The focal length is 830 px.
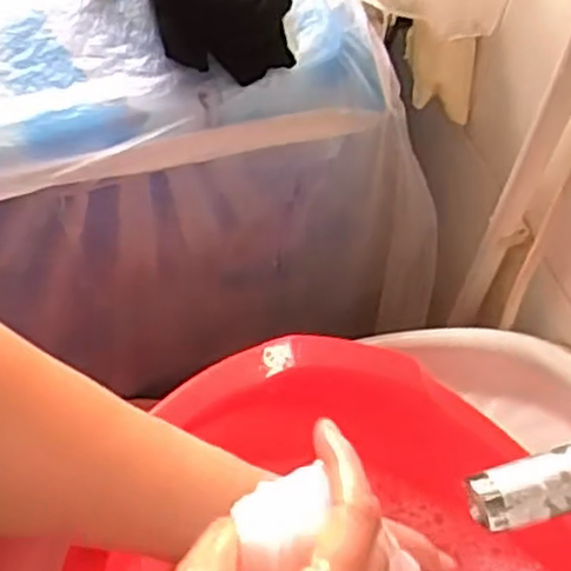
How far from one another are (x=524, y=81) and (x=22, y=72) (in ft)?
1.231

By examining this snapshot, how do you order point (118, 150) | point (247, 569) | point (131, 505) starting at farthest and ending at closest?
point (118, 150)
point (131, 505)
point (247, 569)

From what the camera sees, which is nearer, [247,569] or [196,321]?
[247,569]

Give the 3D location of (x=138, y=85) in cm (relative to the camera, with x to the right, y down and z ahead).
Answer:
(-9.9, -13.4, 54.3)

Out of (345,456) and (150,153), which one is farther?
(150,153)

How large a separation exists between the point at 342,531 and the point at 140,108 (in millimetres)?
332

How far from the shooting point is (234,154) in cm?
57.9

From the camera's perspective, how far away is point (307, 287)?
740 mm

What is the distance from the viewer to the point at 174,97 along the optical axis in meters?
0.548

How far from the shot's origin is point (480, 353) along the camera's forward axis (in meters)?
0.643

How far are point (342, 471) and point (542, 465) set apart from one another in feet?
0.416

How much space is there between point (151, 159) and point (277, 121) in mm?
93

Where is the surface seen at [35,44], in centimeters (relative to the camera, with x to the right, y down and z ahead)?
(-17.0, -16.5, 54.5)

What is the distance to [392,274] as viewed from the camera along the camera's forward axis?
2.443ft

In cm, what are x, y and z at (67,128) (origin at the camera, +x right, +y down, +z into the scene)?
(-14.2, -10.3, 52.6)

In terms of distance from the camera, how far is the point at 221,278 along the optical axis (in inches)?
27.82

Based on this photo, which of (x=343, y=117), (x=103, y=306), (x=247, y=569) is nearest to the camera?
(x=247, y=569)

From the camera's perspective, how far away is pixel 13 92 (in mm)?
531

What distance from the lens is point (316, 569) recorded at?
0.297 m

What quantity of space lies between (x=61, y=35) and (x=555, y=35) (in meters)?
0.352

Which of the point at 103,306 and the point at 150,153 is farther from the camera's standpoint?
the point at 103,306

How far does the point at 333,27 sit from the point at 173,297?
0.859ft

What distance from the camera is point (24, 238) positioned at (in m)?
0.572
